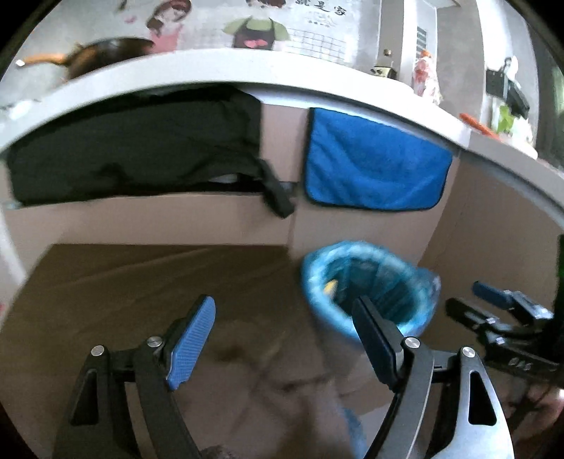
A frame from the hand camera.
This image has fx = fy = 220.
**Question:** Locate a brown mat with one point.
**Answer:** (141, 282)

